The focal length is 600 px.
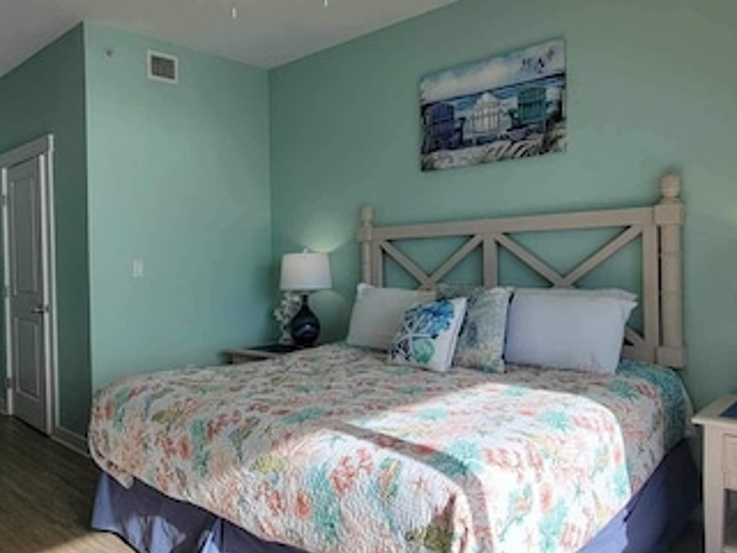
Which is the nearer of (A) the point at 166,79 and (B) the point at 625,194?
(B) the point at 625,194

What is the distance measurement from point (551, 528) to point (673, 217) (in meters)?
1.85

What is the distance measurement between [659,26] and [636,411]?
1.86 meters

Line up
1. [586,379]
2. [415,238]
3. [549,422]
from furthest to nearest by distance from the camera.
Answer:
1. [415,238]
2. [586,379]
3. [549,422]

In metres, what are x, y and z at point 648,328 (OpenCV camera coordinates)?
(1.32, 0.25, 3.14)

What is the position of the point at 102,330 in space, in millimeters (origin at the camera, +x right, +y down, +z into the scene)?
(-1734, 348, 3652)

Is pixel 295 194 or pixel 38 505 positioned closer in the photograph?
pixel 38 505

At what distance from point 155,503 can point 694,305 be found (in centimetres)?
260

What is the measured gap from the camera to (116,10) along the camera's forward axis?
3.44 m

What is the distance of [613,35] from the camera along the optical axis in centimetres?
320

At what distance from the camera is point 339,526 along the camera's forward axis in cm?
166

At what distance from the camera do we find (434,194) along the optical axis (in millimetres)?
3878

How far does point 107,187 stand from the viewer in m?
3.67

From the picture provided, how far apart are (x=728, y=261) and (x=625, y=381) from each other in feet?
2.52

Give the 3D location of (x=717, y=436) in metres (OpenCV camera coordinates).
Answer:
(1.28, 0.60, 2.48)

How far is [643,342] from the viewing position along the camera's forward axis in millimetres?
3154

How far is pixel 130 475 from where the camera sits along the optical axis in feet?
7.87

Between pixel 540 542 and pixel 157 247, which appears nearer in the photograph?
pixel 540 542

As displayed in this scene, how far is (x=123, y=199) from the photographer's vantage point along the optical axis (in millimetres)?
3761

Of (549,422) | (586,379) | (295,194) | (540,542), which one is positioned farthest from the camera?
(295,194)

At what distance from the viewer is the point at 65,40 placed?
12.2 ft

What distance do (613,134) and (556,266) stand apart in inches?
28.7

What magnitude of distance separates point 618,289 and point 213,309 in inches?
105
